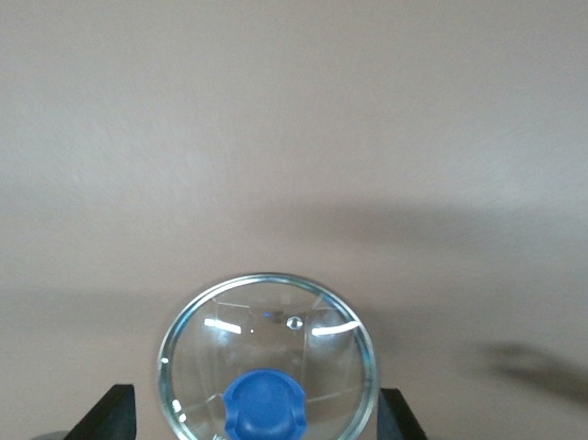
L/R offset to the lid at x=240, y=402 from the tips in millimeters? Number only. Use signs: + is left.
19
What's the approach distance from the fingertips to the lid at x=240, y=402 in millimeters? Number only.
111
